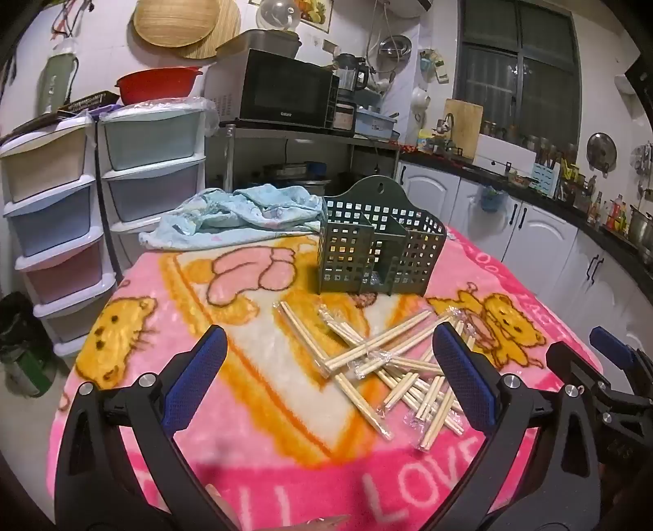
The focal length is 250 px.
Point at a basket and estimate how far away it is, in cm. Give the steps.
Position in the image: (379, 244)
Opposite edges: (381, 292), (384, 176)
Size in the image = sqrt((384 - 381)^2 + (292 - 176)^2) = 116 px
True size ≈ 17.7 cm
Distance = focal length * true size / size in the image = 250 * 17.7 / 116 = 38.1 cm
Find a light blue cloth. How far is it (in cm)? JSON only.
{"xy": [216, 218], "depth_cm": 46.8}
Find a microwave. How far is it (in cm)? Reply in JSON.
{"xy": [252, 85], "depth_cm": 64.4}
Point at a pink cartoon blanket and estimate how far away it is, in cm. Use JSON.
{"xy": [273, 434], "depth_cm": 17.1}
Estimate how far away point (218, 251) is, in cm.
42.8
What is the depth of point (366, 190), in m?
0.369
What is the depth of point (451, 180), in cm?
134.8
